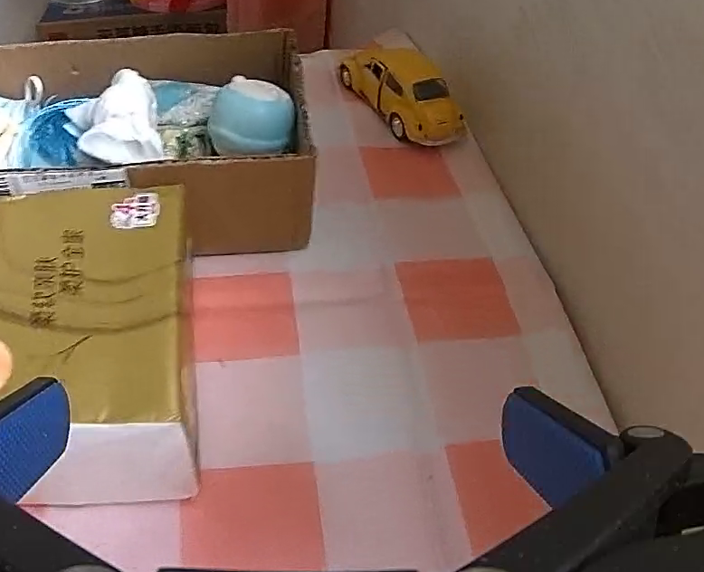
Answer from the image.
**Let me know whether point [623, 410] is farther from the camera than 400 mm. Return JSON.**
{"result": false}

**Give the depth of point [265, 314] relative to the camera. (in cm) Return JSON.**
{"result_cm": 33.0}

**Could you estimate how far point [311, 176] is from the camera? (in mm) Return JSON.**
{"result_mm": 327}

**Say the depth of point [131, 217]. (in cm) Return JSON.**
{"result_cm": 28.2}

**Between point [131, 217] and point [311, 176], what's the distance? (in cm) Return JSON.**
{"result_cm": 9.2}

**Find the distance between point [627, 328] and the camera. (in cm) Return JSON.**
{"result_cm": 29.4}

